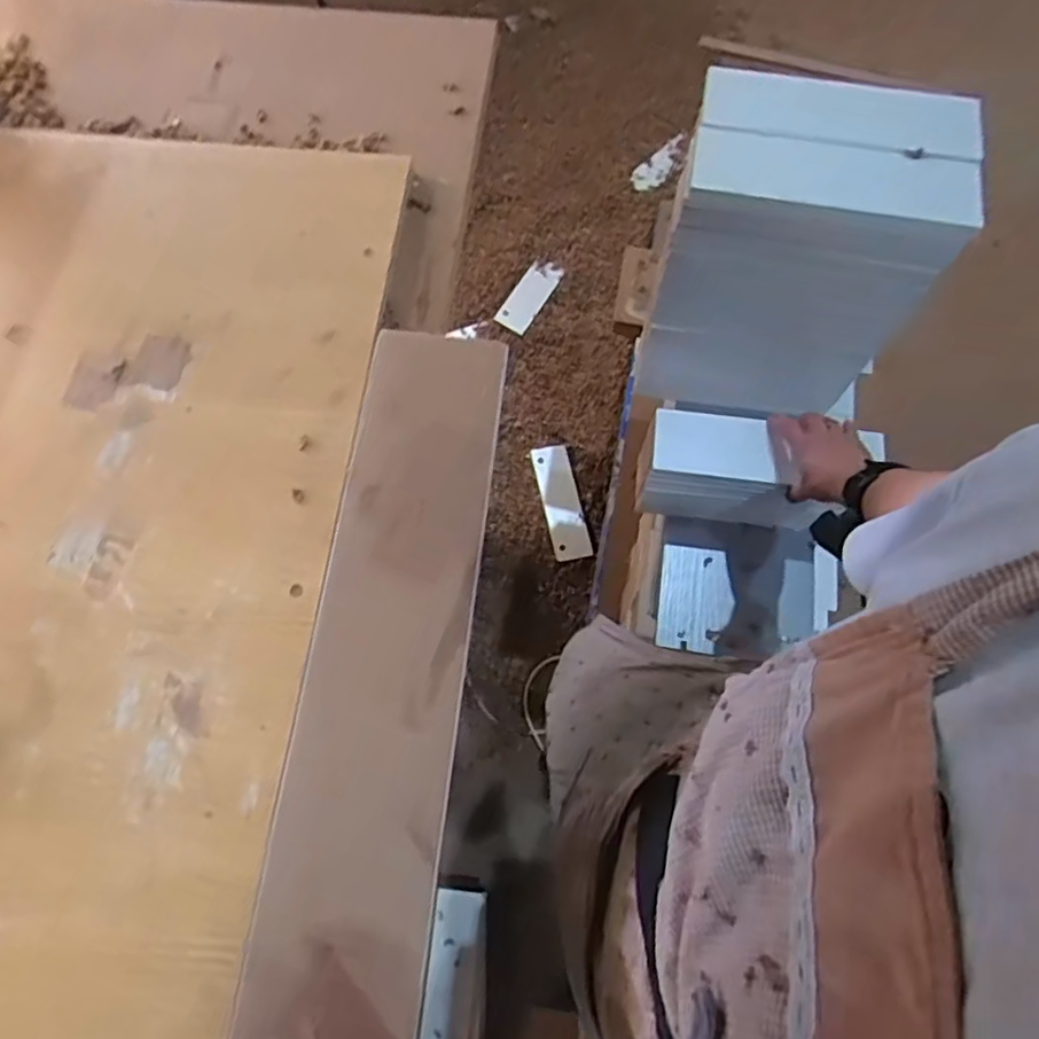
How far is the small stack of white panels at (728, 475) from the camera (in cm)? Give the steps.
Edge pixels: (637, 489), (820, 509)
Physical size ~ 23.7 cm
Size in the image = sqrt((820 - 637)**2 + (509 - 489)**2) = 184 px
Focal length ~ 700 px
Distance = focal length * physical size / size in the image = 700 * 23.7 / 184 = 90.2 cm
